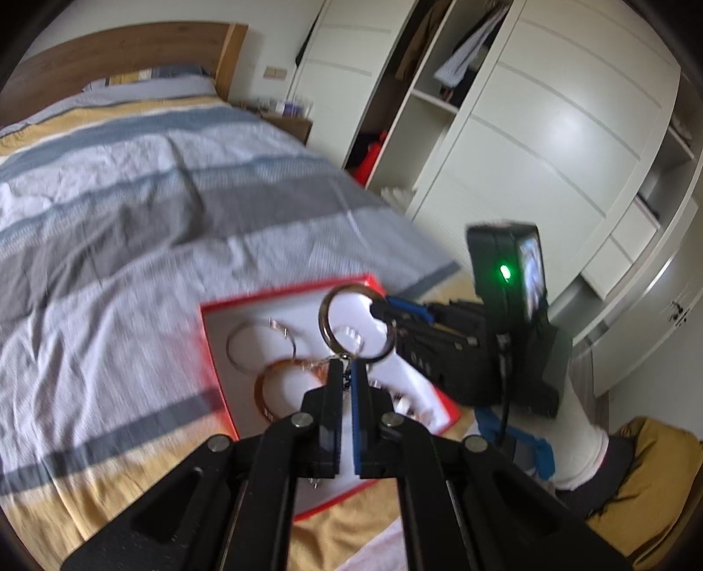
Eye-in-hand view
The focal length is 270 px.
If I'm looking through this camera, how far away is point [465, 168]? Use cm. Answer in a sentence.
From where the picture was taken, point [465, 168] is about 97.1cm away.

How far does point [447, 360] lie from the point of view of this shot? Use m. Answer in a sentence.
Point [447, 360] is at a depth of 0.156m.

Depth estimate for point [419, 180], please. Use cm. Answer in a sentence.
From the lens, point [419, 180] is about 166.9cm away.

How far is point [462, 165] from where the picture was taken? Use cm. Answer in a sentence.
Point [462, 165] appears at a camera distance of 97.8cm.

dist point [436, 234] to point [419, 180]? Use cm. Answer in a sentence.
Going straight from point [436, 234] to point [419, 180] covers 69.9cm.

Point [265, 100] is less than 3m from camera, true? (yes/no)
Yes.

